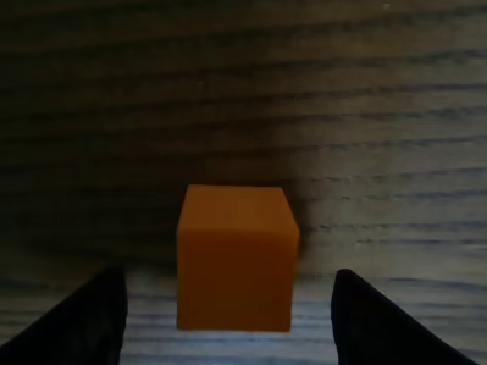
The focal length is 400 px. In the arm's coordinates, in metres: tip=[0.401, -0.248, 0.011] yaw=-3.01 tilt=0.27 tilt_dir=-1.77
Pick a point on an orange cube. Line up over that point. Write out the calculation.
Orange cube: pixel (238, 258)
Going straight down, the gripper lands at: (225, 292)
Gap right in the image ~ 0.002 m
Gap up in the image ~ 0.015 m
Image right, in the arm's axes = (cos(yaw), sin(yaw)) = (cos(-3.01), sin(-3.01)) = (-0.991, -0.131)
Image up, in the arm's axes = (-sin(yaw), cos(yaw)) = (0.131, -0.991)
Move = gap right * image right + gap up * image up = 0.002 * (-0.991, -0.131) + 0.015 * (0.131, -0.991) = (0.000, -0.015) m
New position = tip + move = (0.401, -0.248) + (0.000, -0.015) = (0.401, -0.263) m
Length of the move = sqrt(0.000**2 + (-0.015)**2) = 0.015 m
Lined up already (within 0.02 m)? 0.015 < 0.02, so yes
